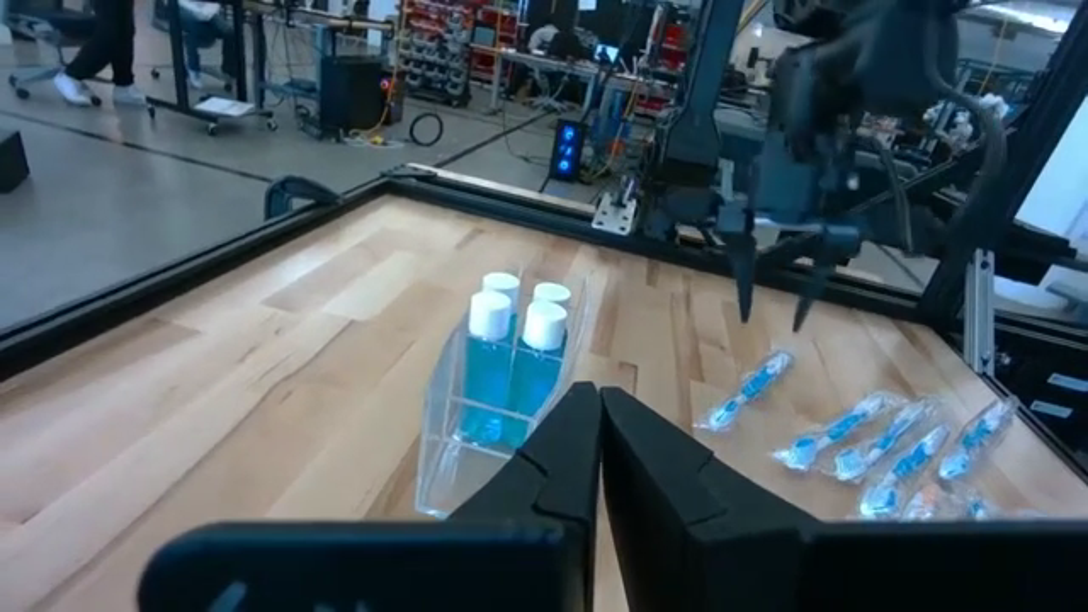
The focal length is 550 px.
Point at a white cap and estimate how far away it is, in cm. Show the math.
Position in the image: (546, 315)
Edge pixels: (540, 350), (549, 303)
Size in the image = √((549 − 540)² + (350 − 303)²) = 48 px
Actual size ≈ 2.5 cm
Depth = focal length × actual size / size in the image = 550 × 2.5 / 48 = 28.6 cm
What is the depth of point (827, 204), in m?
0.389
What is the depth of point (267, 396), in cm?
30.2
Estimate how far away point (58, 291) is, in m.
1.586
